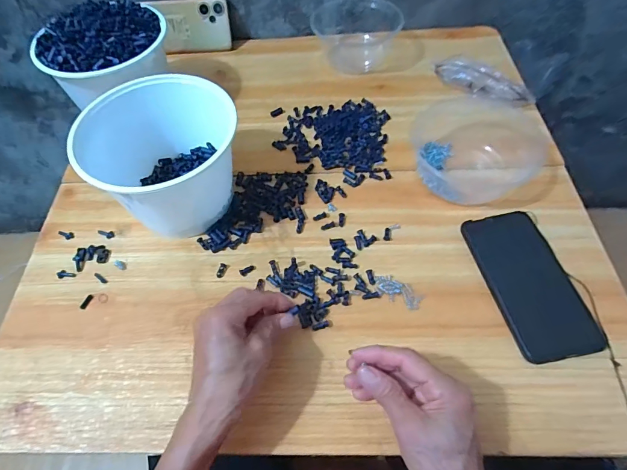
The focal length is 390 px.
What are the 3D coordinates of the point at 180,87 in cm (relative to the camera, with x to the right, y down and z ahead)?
(-14.4, -15.7, 42.1)

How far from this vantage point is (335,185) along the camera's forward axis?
493 mm

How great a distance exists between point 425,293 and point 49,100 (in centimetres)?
81.2

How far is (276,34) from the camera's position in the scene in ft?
2.30

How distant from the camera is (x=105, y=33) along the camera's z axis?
19.04 inches

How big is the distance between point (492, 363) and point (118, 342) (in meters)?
0.37

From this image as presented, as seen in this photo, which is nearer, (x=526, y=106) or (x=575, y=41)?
(x=526, y=106)

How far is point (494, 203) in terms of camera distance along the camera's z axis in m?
0.48

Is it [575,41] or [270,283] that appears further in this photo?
[575,41]

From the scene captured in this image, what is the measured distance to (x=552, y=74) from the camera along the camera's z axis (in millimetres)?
796

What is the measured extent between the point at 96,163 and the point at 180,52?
13.20 inches

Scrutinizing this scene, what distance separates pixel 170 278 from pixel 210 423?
0.19 m

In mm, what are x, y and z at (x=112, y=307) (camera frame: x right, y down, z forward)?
(-218, 80, 402)

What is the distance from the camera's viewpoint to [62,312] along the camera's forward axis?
0.39 meters

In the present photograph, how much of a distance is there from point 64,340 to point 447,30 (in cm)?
74.3

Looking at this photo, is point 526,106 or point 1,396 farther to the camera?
point 526,106

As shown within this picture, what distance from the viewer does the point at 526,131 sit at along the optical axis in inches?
21.31

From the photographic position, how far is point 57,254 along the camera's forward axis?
438 millimetres

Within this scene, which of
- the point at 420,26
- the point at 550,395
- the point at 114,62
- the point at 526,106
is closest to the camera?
the point at 550,395

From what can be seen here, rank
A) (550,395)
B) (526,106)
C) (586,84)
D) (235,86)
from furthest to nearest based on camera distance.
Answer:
1. (586,84)
2. (235,86)
3. (526,106)
4. (550,395)

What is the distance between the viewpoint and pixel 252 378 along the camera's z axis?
11.46 inches

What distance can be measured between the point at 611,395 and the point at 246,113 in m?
0.54

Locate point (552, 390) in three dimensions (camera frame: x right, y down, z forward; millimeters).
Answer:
(212, 140, 349)
